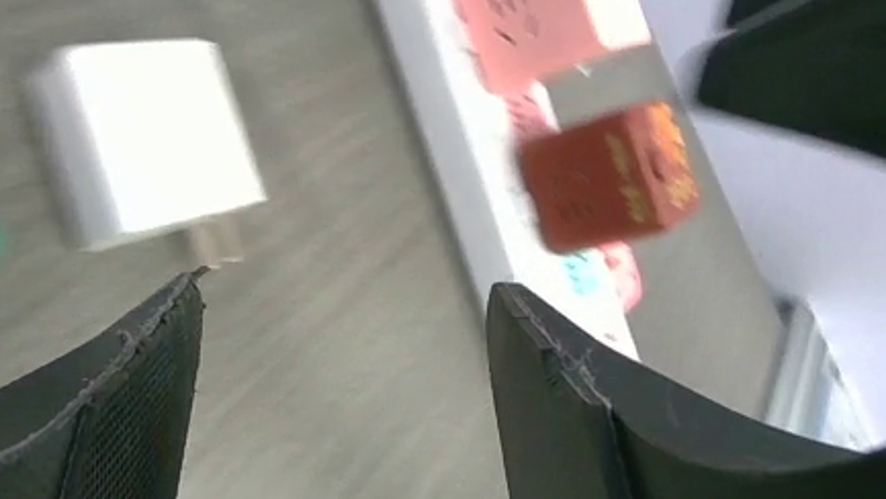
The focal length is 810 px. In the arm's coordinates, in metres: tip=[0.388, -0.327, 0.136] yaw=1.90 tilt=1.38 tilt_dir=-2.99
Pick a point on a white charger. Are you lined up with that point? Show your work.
White charger: pixel (142, 125)
Where the gripper would land if lowered straight down: (62, 388)
Offset right in the picture: about -0.001 m
Offset up in the picture: about 0.072 m
Picture right, in the arm's axes = (cos(yaw), sin(yaw)) = (cos(1.90), sin(1.90)) = (-0.323, 0.946)
Picture up, in the arm's axes = (-sin(yaw), cos(yaw)) = (-0.946, -0.323)
Move = offset right * picture right + offset up * picture up = -0.001 * (-0.323, 0.946) + 0.072 * (-0.946, -0.323) = (-0.068, -0.024) m
Goal = tip + move = (0.388, -0.327) + (-0.068, -0.024) = (0.320, -0.351) m
Distance to move = sqrt((-0.068)^2 + (-0.024)^2) = 0.072 m
Lined up (within 0.02 m)? 0.072 >= 0.02, so no
